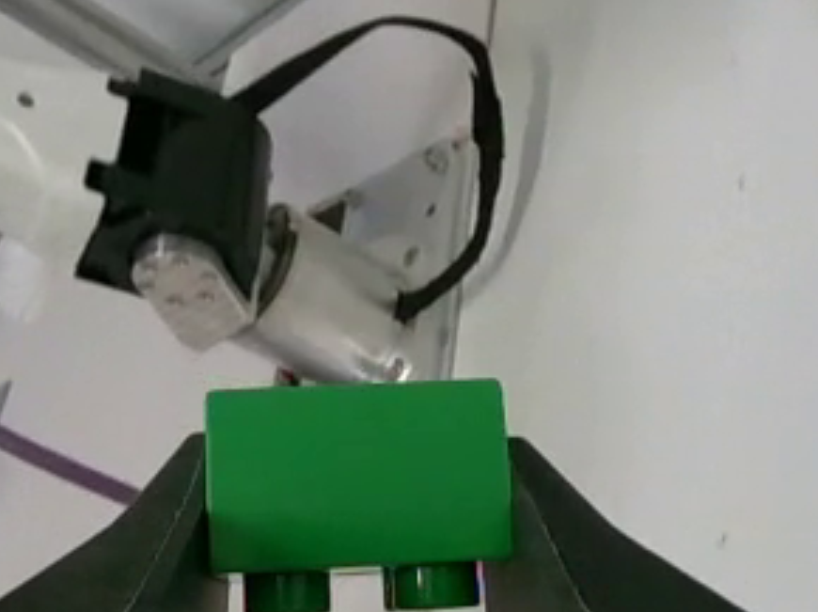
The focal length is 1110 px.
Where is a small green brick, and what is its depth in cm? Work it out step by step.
Location: (325, 475)
Edge pixels: (206, 483), (507, 471)
Size in pixels = √((507 − 206)² + (483 − 471)²) = 301 px
Physical size ≈ 3.3 cm
Distance from the camera = focal length × physical size ÷ size in pixels = 1110 × 3.3 ÷ 301 = 12.2 cm
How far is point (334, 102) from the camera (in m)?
0.664
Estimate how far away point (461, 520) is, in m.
0.117
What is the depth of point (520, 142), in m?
0.523
